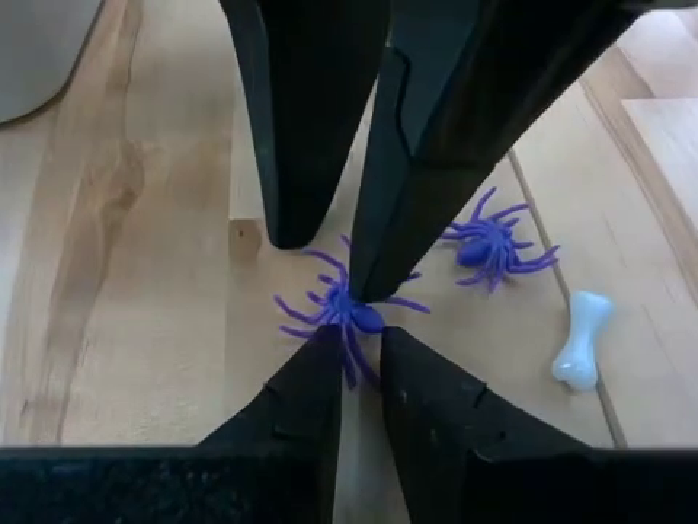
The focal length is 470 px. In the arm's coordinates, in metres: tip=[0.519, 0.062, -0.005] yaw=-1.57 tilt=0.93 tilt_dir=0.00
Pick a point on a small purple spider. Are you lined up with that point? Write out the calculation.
Small purple spider: at (341, 309)
Going straight down, the gripper lands at: (361, 351)
Gap right in the picture ≈ -0.004 m
Gap up in the picture ≈ 0.010 m
Picture right, in the arm's axes = (cos(yaw), sin(yaw)) = (cos(-1.57), sin(-1.57)) = (0.001, -1.000)
Picture up, in the arm's axes = (-sin(yaw), cos(yaw)) = (1.000, 0.001)
Move = gap right × picture right + gap up × picture up = -0.004 × (0.001, -1.000) + 0.010 × (1.000, 0.001) = (0.010, 0.004) m
Target = tip + move = (0.519, 0.062) + (0.010, 0.004) = (0.529, 0.066) m
Distance to move = √(0.010² + 0.004²) = 0.011 m
Lined up (within 0.02 m)? 0.011 < 0.02, so yes
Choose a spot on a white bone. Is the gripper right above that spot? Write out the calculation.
White bone: at (582, 338)
Going straight down, the gripper lands at: (361, 351)
Gap right in the picture ≈ 0.052 m
Gap up in the picture ≈ 0.002 m
Picture right, in the arm's axes = (cos(yaw), sin(yaw)) = (cos(-1.57), sin(-1.57)) = (0.001, -1.000)
Picture up, in the arm's axes = (-sin(yaw), cos(yaw)) = (1.000, 0.001)
Move = gap right × picture right + gap up × picture up = 0.052 × (0.001, -1.000) + 0.002 × (1.000, 0.001) = (0.002, -0.052) m
Target = tip + move = (0.519, 0.062) + (0.002, -0.052) = (0.521, 0.010) m
Distance to move = √(0.002² + (-0.052)²) = 0.052 m
Lined up (within 0.02 m)? 0.052 ≥ 0.02, so no
